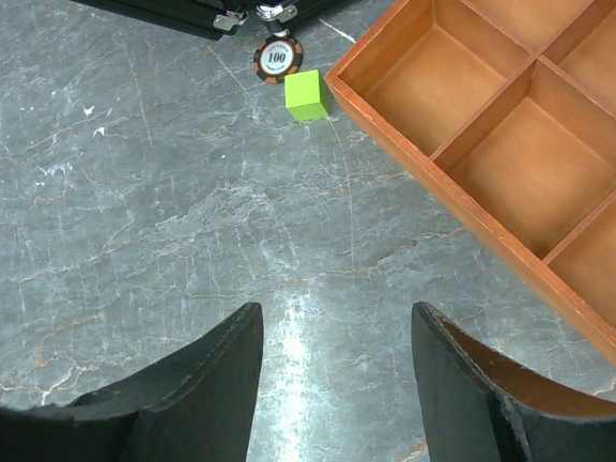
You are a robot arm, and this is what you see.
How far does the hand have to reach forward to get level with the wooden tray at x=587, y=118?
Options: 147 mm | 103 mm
147 mm

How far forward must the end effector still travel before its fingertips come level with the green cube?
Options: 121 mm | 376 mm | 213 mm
213 mm

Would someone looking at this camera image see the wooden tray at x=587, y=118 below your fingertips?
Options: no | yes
no

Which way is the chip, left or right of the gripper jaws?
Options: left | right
left

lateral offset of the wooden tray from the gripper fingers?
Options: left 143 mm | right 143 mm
right 143 mm

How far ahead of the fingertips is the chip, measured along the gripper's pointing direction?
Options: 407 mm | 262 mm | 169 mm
262 mm

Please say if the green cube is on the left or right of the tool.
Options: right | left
left

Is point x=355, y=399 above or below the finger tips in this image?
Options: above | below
below

